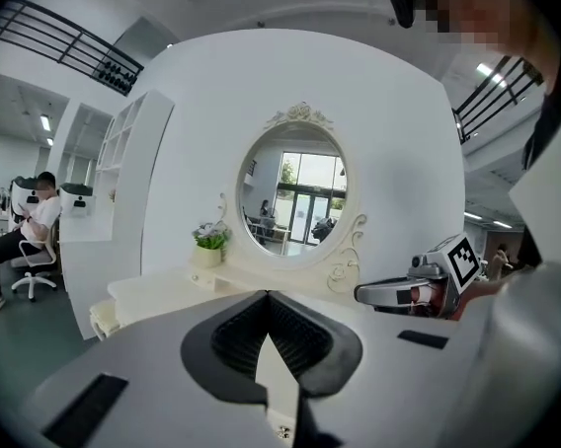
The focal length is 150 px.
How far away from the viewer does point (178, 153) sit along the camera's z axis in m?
0.800

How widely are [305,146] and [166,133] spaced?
1.084 meters

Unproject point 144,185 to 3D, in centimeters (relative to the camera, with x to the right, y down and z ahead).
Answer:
(-100.7, -28.4, 84.1)

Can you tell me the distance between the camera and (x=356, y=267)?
52.2 centimetres

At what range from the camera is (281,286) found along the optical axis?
0.553 metres

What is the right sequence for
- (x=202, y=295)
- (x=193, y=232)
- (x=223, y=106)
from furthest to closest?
(x=223, y=106) → (x=193, y=232) → (x=202, y=295)

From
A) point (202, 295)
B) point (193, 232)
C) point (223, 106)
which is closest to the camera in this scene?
point (202, 295)

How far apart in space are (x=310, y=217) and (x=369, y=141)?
16.47 inches

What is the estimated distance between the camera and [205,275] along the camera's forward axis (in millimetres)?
549

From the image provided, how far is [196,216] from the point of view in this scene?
735 mm

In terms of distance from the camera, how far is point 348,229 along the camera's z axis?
522mm

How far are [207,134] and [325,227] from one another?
2.702 ft

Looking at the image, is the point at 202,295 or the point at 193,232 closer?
the point at 202,295

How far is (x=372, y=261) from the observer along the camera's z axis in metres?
0.541

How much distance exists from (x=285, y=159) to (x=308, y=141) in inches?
5.10

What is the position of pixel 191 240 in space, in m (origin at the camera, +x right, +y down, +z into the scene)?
(-0.495, 0.095, 0.747)

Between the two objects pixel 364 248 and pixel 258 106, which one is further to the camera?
pixel 258 106

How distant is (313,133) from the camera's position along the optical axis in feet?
1.941

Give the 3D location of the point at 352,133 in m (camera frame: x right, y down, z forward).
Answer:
(0.313, -0.385, 0.551)

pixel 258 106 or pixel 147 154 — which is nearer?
pixel 258 106

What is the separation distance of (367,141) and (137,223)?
1.519m

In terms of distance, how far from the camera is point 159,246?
2.722 ft

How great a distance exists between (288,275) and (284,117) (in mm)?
677
